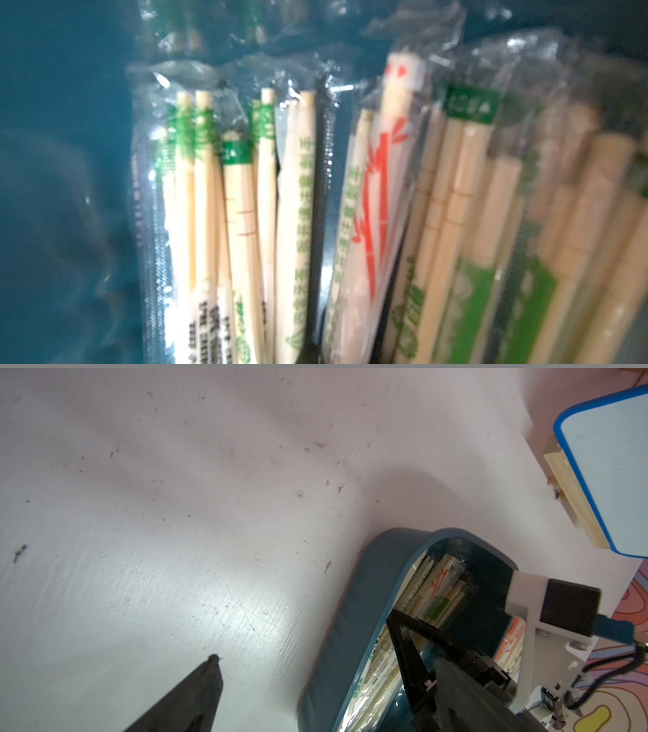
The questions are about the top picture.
To line the hand up with the orange-printed sleeve located at column 372, row 216, how far left or right, and how far up or down? Answer: Move 0.6 cm right and 4.9 cm up.
How far is the orange-printed sleeve located at column 372, row 216 from where the picture was taken? Answer: Somewhere near 7.1 cm.
